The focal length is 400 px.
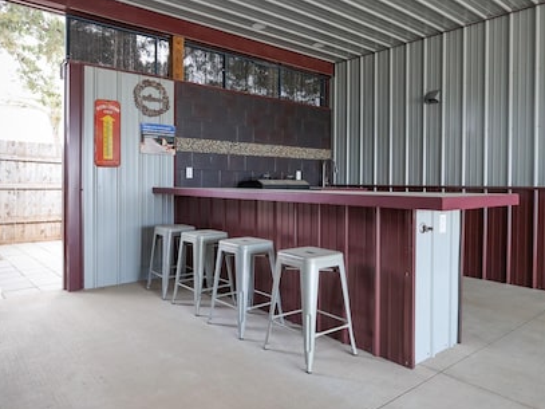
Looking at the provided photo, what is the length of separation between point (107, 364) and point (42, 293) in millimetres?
2260

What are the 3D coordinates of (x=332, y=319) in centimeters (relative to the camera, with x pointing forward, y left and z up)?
(335, -48, -94)

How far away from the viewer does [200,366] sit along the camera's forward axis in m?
2.70

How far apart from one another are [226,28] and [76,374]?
472 centimetres

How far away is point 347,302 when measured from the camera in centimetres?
288

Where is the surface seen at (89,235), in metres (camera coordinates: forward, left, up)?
(4.52, 2.15, -0.36)

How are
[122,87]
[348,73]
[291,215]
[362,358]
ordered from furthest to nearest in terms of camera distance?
[348,73]
[122,87]
[291,215]
[362,358]

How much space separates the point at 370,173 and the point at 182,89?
11.0ft

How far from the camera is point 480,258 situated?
554 centimetres

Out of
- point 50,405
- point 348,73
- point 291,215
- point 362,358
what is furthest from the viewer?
point 348,73

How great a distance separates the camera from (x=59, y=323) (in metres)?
3.42

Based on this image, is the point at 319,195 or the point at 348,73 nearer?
the point at 319,195

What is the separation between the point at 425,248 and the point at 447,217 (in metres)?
0.39

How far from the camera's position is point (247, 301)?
3.40 metres

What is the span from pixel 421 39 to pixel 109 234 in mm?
5187

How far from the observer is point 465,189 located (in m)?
5.56

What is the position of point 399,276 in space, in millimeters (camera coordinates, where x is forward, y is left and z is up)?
(2836, -865, -491)

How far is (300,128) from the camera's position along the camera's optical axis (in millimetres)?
6755

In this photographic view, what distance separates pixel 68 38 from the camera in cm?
429

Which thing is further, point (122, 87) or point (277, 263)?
point (122, 87)

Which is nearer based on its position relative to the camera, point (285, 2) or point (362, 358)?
point (362, 358)

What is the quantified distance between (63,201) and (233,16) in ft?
10.4

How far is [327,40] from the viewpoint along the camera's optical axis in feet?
19.9
